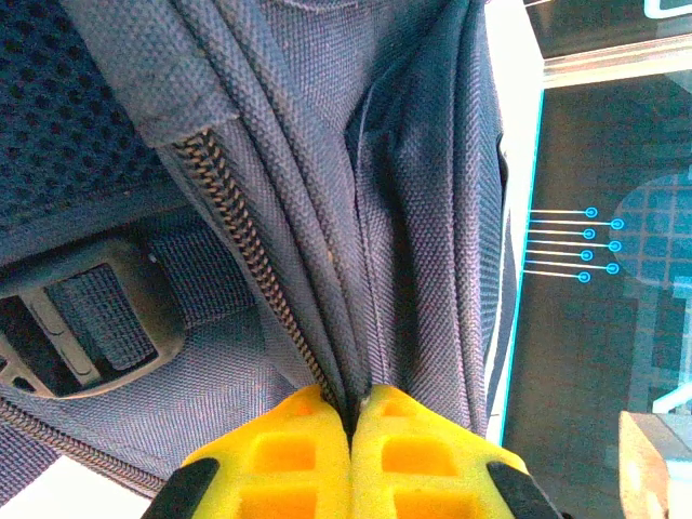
Prompt: how much further is the strap buckle at x=87, y=324 than the open zipper teeth at x=233, y=216 from the cam
[cm] Return JSON.
Response: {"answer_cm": 3.4}

Prompt: I want to know how far the spot at x=662, y=300 is from the camera. [cm] Return JSON.
Response: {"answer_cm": 64.1}

Prompt: the spot at x=557, y=278 or the spot at x=449, y=281 nearer to camera
Return JSON.
Response: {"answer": "spot at x=449, y=281"}

Prompt: How much farther from the camera is the spot at x=660, y=341 than the spot at x=180, y=236 in cm? Return JSON.
Response: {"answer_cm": 51.4}

Prompt: What's the depth to the spot at x=130, y=434 in cm? Return JSON.
Response: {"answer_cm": 12.9}

Prompt: Has the spot at x=534, y=307 got more than 40 cm of space between it and the camera? Return JSON.
Response: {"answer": true}

